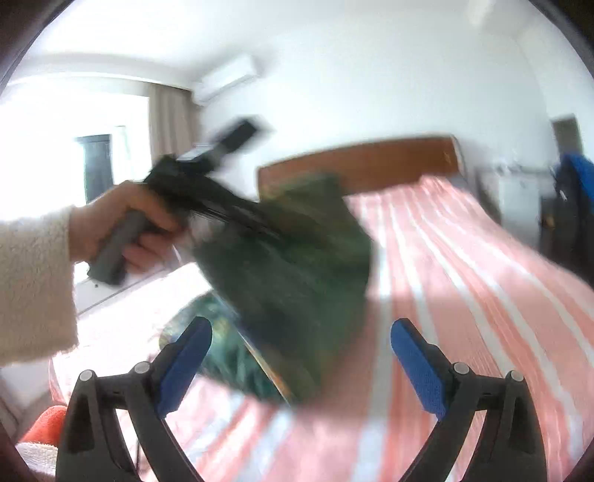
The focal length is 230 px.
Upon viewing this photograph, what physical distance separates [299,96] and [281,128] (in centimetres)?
33.3

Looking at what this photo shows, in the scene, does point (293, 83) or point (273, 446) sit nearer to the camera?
point (273, 446)

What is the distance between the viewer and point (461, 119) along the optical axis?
4.029 ft

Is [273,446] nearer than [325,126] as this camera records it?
Yes

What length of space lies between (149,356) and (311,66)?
2.116m

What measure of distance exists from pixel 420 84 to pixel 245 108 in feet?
4.996

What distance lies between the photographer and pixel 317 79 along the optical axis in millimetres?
1462

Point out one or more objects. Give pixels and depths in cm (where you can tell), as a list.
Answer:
- garment (297,266)
- wall air conditioner (226,78): 156.7 cm
- cream fleece sleeve (33,285)
- curtain (167,122)

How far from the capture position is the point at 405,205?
1.008 meters

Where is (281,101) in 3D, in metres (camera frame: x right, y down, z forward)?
(-0.156, -1.295, 1.611)

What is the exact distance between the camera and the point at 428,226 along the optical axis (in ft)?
2.200

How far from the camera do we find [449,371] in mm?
62

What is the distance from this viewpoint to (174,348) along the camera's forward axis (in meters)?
0.076

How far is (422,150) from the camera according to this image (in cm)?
136.1

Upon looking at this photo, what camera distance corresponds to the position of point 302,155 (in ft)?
5.208

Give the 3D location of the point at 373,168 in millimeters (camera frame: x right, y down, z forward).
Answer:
(523, -602, 1478)

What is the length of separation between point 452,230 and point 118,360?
97.3 centimetres

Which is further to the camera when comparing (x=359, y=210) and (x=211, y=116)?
(x=211, y=116)
